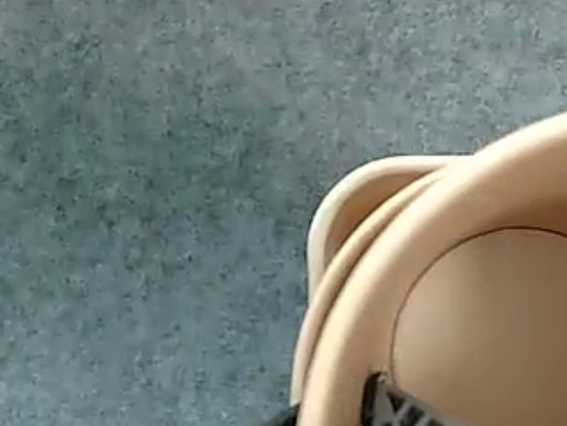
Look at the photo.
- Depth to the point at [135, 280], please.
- 26.7 cm
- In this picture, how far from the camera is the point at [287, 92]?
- 26.0 cm
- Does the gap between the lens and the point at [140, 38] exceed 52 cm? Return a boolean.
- False
